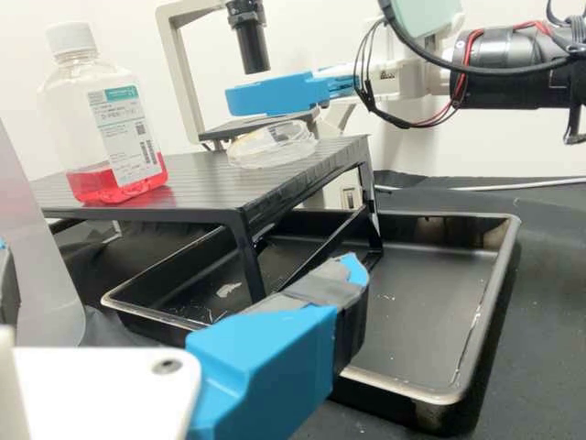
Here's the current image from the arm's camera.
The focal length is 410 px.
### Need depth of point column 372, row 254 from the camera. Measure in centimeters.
It's about 52.1 cm away.

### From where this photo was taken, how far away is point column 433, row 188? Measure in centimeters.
About 73.5 cm.

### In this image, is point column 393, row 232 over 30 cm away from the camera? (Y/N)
Y

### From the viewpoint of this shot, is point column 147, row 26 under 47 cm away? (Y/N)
N

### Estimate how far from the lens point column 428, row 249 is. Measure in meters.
It's 0.508 m away.

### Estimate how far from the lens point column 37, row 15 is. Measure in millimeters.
Point column 37, row 15 sits about 1062 mm away.

